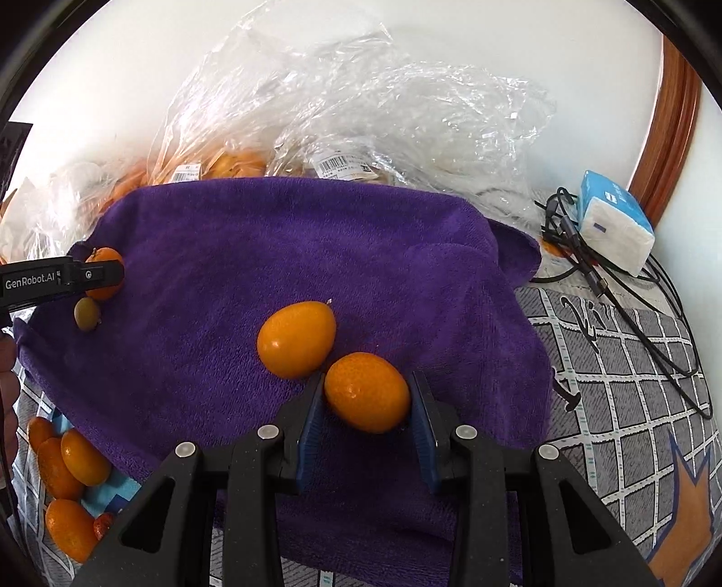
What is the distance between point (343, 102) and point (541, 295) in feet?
0.820

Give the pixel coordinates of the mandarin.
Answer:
(109, 255)

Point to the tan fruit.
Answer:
(86,313)

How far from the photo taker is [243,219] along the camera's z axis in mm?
209

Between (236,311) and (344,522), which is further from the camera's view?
(236,311)

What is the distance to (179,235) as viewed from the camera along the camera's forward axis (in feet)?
0.665

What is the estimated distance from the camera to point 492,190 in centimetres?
24.0

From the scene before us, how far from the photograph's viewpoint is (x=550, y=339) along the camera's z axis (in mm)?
138

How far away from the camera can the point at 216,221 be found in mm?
209

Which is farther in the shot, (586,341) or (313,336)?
(586,341)

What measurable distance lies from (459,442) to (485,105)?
0.809ft

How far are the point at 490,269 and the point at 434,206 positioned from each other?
73mm

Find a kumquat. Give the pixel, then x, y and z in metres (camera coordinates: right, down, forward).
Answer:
(367,392), at (0.002, 0.036, 0.097)

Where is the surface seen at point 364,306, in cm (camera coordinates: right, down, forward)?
(0.2, 0.7, 15.7)

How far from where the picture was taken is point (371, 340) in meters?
0.141

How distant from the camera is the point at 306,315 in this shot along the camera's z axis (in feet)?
0.391

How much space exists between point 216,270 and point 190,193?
0.307 feet

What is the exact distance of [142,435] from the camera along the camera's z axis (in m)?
0.097

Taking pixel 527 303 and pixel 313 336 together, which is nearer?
pixel 313 336

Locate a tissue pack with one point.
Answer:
(611, 221)

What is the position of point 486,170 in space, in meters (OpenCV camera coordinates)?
(0.125, -0.126, 0.242)
